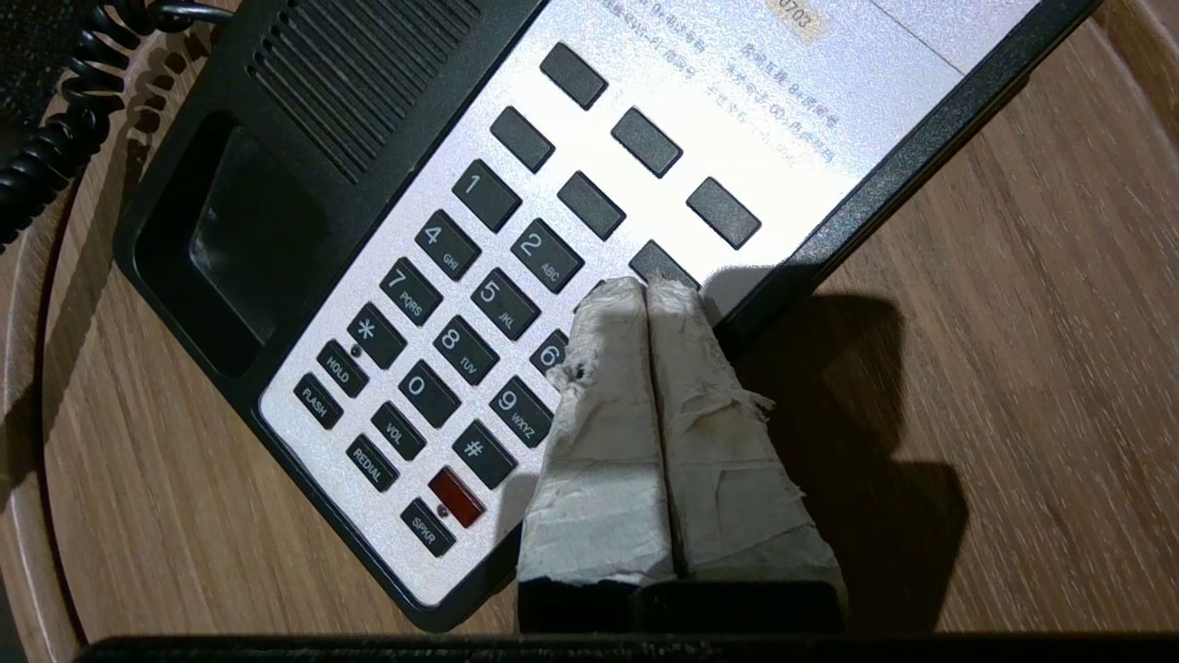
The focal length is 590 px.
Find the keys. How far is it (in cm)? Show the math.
Position in the image: (483, 298)
Endpoints: (482, 281), (528, 327)
Size in the image = sqrt((528 - 482)**2 + (327 - 281)**2) = 65 px
Physical size ~ 1.5 cm
Depth = focal length * physical size / size in the image = 590 * 1.5 / 65 = 13.6 cm
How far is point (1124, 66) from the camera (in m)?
0.14
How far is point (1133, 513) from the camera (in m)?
0.14
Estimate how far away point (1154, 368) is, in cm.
14.1
